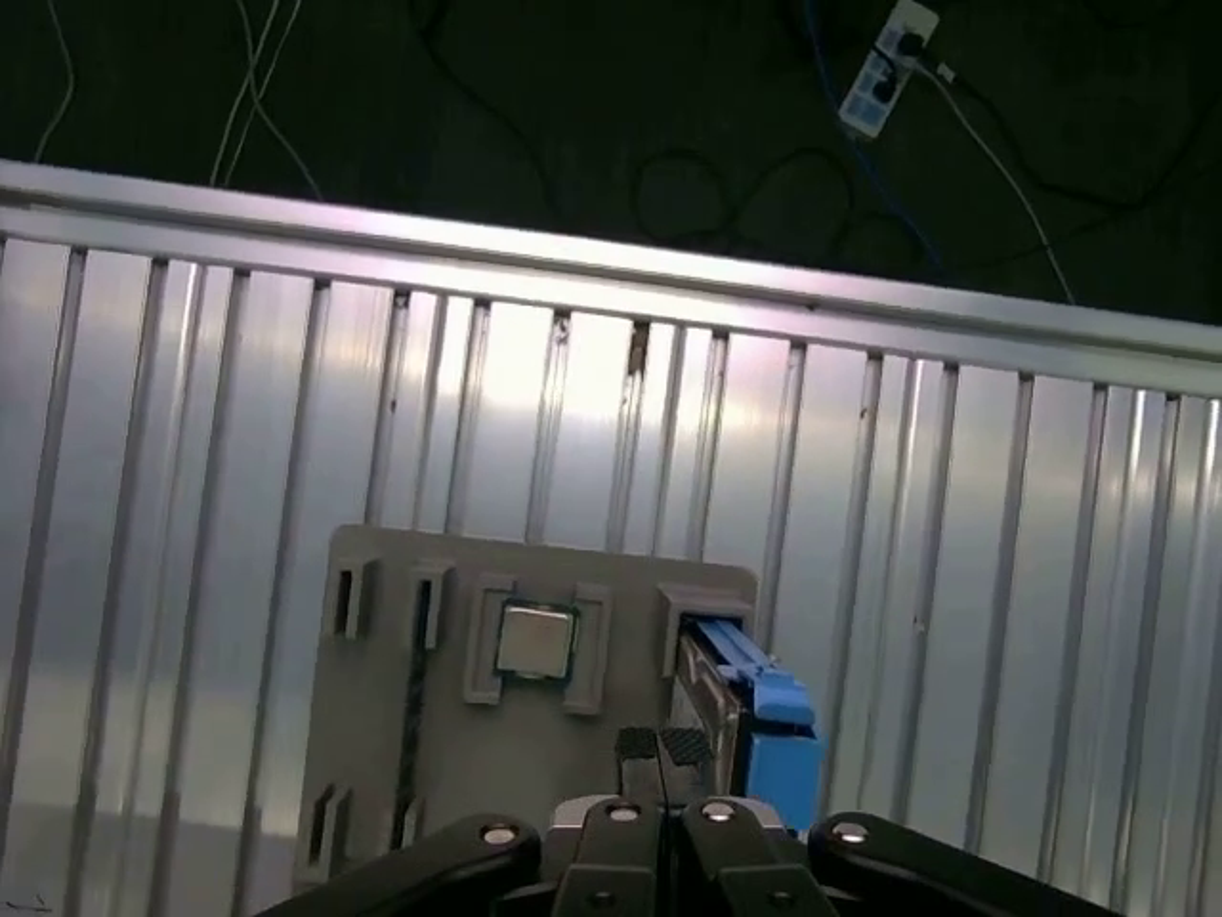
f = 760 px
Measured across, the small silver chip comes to 3.3 centimetres.
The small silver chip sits 35.2 centimetres from the camera.
